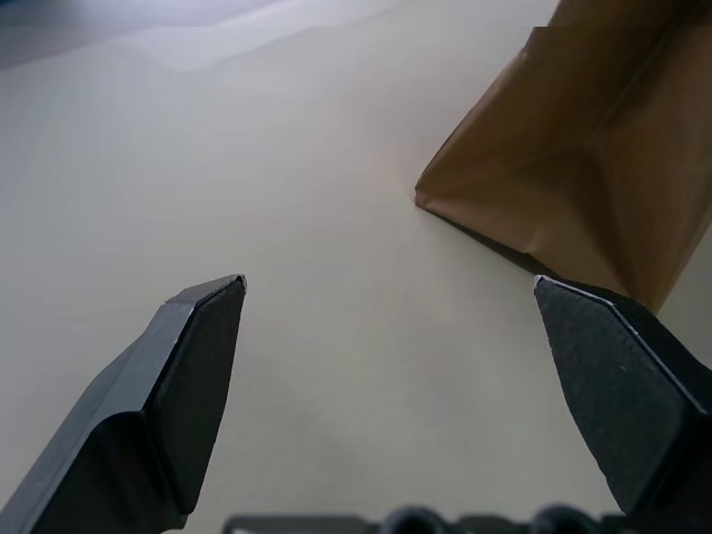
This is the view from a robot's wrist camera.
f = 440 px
farther of the spot at (x=457, y=216) and the spot at (x=183, y=501) = the spot at (x=457, y=216)
the spot at (x=434, y=205) camera depth = 8 inches
the spot at (x=569, y=344) range from camera = 4 inches
viewer distance to the spot at (x=615, y=418) = 3 inches
camera depth of the spot at (x=680, y=419) = 2 inches
viewer distance to the spot at (x=595, y=304) = 3 inches
real distance the spot at (x=457, y=216) to the spot at (x=680, y=419) = 6 inches
